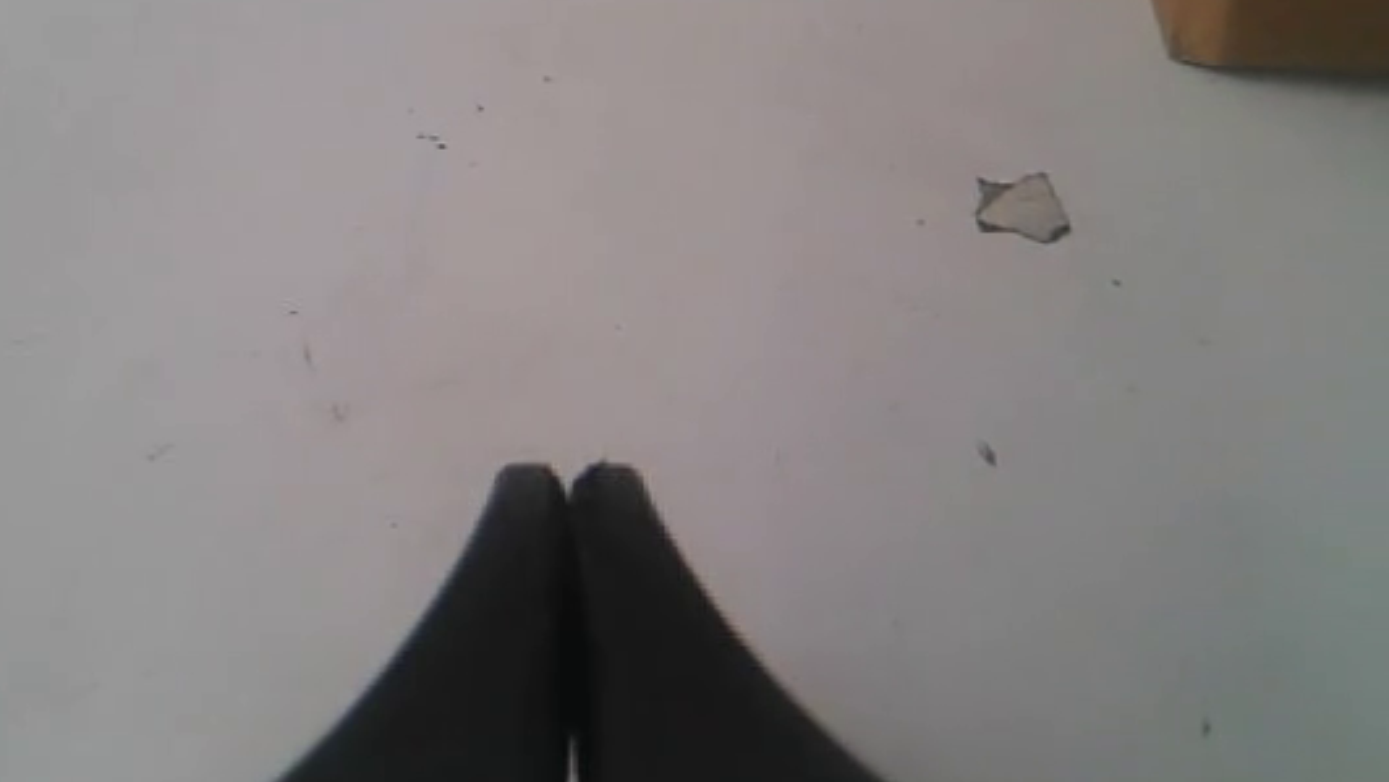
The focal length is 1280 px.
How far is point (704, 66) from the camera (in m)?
0.351
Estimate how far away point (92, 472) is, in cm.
26.7
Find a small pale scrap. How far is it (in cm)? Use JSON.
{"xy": [1024, 202], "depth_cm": 31.8}
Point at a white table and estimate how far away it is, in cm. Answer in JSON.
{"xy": [241, 40], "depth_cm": 35.7}
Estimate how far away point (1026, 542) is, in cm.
25.7
